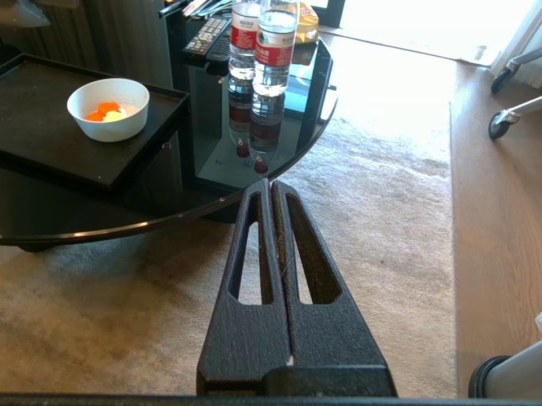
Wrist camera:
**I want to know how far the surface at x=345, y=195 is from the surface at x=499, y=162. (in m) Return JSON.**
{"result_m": 0.636}

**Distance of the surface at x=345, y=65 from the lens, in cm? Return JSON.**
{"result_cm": 169.8}

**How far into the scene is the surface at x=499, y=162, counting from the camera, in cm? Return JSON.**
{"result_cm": 135.3}

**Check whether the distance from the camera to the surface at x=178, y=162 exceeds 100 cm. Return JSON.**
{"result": false}

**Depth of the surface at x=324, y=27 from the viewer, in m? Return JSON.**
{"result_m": 1.910}

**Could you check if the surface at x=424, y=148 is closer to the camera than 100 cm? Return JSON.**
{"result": false}

